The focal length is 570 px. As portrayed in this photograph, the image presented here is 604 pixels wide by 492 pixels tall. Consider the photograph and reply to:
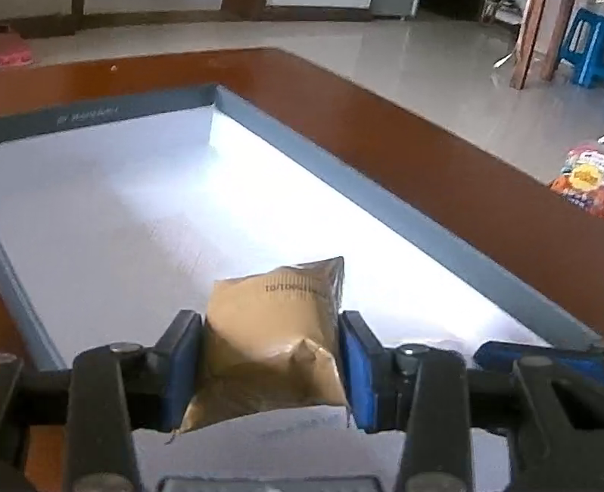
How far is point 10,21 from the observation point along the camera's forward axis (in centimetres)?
178.5

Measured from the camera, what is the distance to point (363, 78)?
86.32 inches

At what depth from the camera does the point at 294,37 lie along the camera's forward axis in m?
2.508

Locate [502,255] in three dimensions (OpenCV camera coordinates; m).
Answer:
(0.119, 0.007, 0.319)

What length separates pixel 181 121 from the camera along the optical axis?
33.3 centimetres

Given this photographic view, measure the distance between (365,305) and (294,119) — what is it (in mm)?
223

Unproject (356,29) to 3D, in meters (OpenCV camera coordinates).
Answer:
(0.307, -1.176, 2.907)

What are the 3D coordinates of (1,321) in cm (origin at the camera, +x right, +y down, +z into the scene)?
(-11.9, 3.3, 20.1)

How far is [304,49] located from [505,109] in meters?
0.920

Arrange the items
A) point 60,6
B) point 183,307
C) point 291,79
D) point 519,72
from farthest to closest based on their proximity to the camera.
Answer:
1. point 519,72
2. point 60,6
3. point 291,79
4. point 183,307

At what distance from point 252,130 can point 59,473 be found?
0.221m

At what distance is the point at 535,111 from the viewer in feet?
7.653

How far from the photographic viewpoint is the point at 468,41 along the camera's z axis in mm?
3324

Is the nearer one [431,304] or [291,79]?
[431,304]

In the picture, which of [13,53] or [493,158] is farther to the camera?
[13,53]

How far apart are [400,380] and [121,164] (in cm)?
25.3

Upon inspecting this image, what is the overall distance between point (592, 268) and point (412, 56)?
2.553 metres

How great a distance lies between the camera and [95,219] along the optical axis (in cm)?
26.2

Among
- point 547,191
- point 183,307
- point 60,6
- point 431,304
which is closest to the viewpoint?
point 183,307

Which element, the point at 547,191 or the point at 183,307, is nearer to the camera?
the point at 183,307

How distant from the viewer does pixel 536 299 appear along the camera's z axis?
0.213 metres

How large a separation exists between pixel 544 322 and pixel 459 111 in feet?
6.594

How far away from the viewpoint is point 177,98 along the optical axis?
32.3cm
